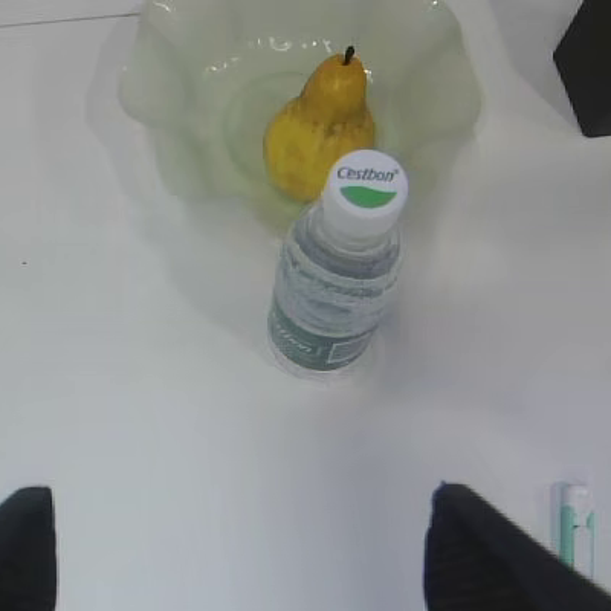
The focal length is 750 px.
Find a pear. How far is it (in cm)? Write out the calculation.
Pixel: (320, 121)
Opposite edges: (268, 176), (367, 85)
Size in the image = √((367 − 268)² + (176 − 85)²) = 134 px
Physical size ≈ 7.7 cm
Depth = focal length × physical size / size in the image = 750 × 7.7 / 134 = 43.1 cm
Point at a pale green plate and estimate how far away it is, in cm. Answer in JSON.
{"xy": [179, 92], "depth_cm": 49.4}
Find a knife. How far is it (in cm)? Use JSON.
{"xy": [570, 527], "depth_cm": 41.0}
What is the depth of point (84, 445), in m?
0.434
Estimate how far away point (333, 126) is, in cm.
43.2
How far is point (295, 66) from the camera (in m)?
0.525
